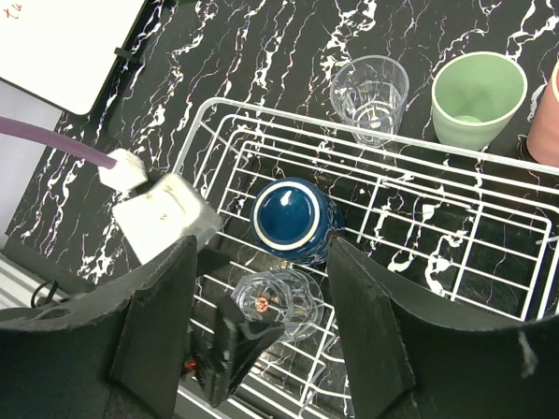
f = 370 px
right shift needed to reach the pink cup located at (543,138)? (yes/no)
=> Yes.
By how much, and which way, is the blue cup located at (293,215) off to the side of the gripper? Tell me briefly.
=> Maybe 0.03m to the right.
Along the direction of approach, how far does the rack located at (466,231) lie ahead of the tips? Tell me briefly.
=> 0.15m forward.
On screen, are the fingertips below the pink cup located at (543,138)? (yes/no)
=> Yes.
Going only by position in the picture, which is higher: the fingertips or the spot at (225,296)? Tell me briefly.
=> The fingertips are higher in the picture.
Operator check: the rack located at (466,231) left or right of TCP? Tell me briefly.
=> right
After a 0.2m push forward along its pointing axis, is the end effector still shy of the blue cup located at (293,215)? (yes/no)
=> No.
